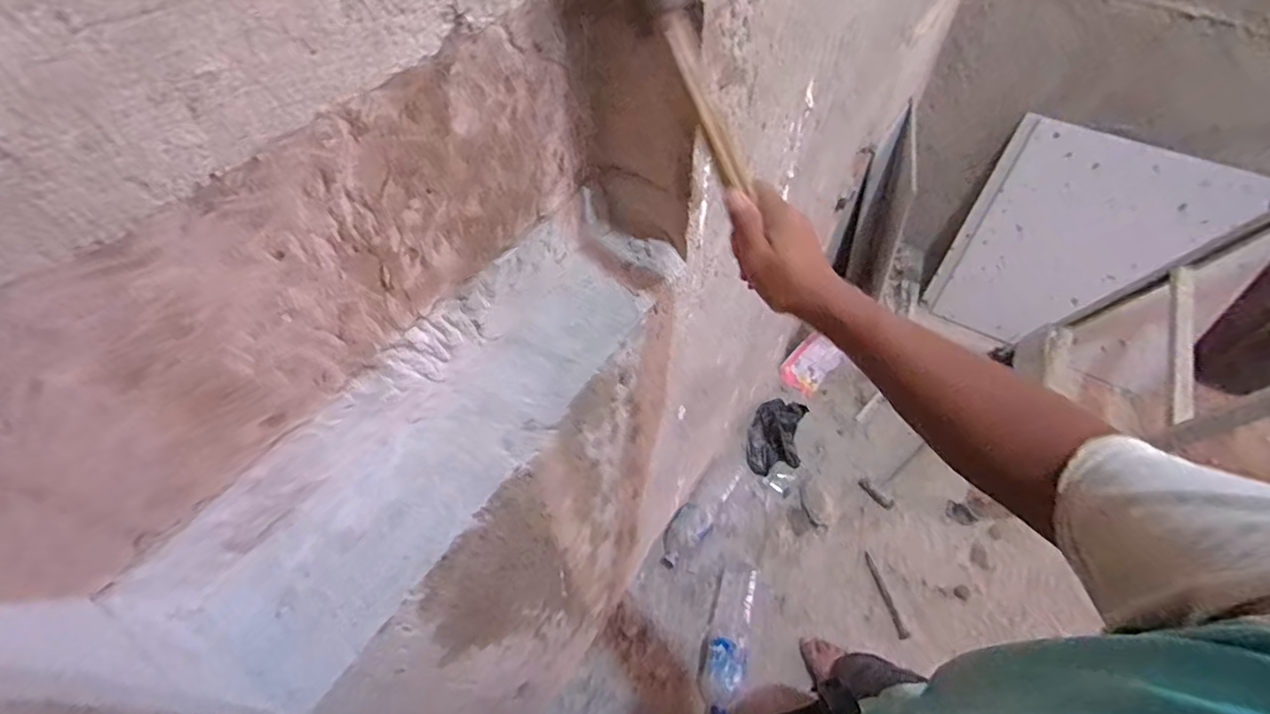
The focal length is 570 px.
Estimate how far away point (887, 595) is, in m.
1.342
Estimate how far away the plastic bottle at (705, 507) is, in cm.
140.5
